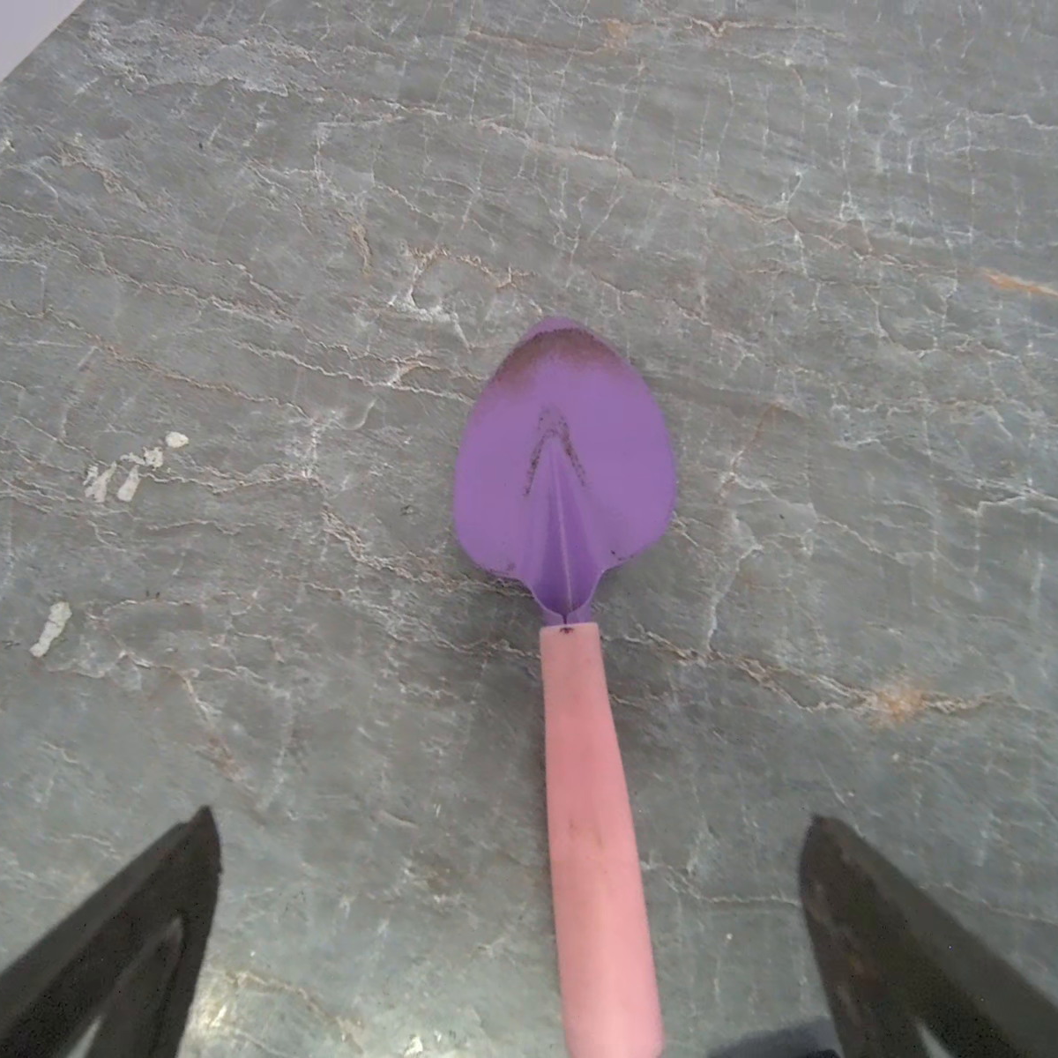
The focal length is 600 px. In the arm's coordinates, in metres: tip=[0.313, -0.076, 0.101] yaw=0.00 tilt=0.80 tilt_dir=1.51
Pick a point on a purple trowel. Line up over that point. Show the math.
Purple trowel: at (566, 460)
Going straight down, the gripper lands at: (470, 801)
Error right in the picture ~ 0.028 m
Error up in the picture ~ 0.092 m
Picture right, in the arm's axes = (cos(yaw), sin(yaw)) = (cos(0.00), sin(0.00)) = (1.000, 0.000)
Picture up, in the arm's axes = (-sin(yaw), cos(yaw)) = (0.000, 1.000)
Move = error right * picture right + error up * picture up = 0.028 * (1.000, 0.000) + 0.092 * (0.000, 1.000) = (0.028, 0.092) m
Target = tip + move = (0.313, -0.076) + (0.028, 0.092) = (0.341, 0.016) m
Length of the move = sqrt(0.028**2 + 0.092**2) = 0.096 m
Lined up to begin with (within 0.02 m)? 0.096 >= 0.02, so no
